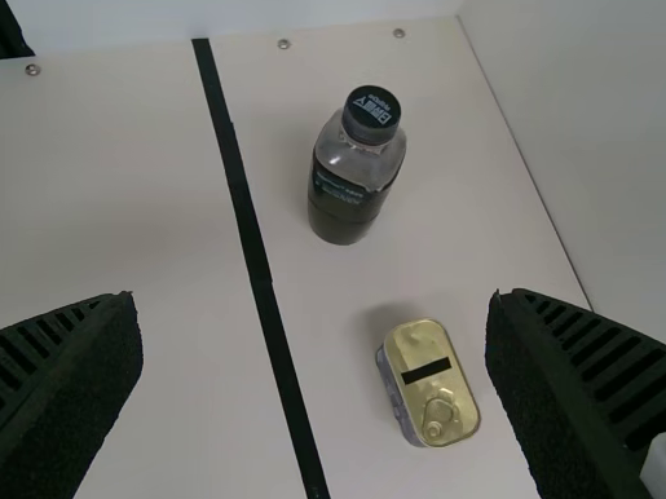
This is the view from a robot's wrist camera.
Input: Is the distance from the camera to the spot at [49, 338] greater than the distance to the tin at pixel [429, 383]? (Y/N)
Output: N.
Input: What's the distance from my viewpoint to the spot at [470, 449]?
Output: 42.7 cm.
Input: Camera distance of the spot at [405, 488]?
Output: 40.8 cm.
